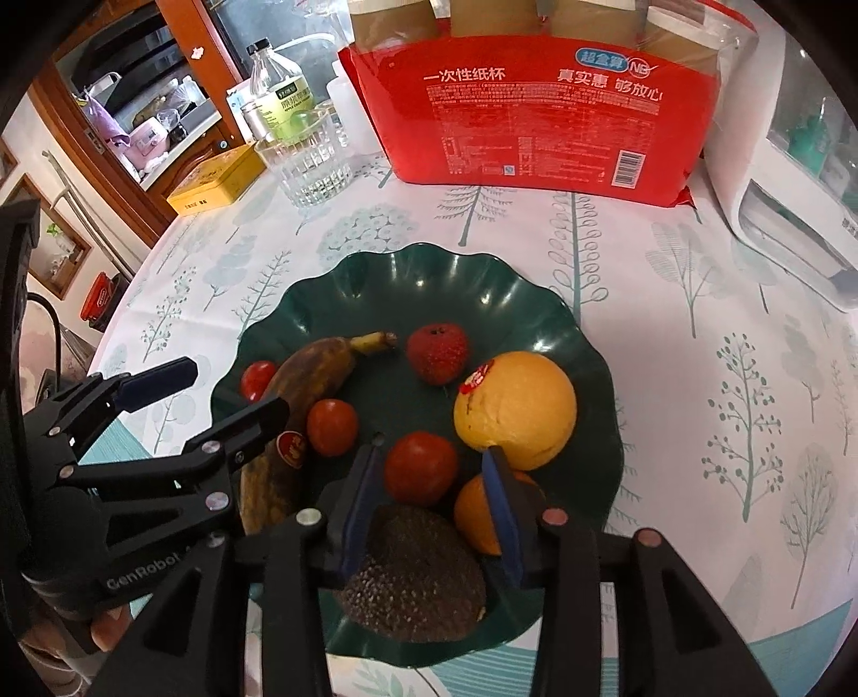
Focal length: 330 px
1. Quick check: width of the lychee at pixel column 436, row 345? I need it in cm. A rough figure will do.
3 cm
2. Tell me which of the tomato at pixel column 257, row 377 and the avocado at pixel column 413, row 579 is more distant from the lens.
The tomato
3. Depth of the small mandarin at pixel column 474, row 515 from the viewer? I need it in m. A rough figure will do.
0.13 m
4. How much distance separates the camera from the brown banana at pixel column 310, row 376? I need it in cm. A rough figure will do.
17 cm
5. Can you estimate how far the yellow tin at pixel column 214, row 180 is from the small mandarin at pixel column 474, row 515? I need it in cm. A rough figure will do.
49 cm
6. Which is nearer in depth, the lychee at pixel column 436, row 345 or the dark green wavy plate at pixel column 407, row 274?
The lychee
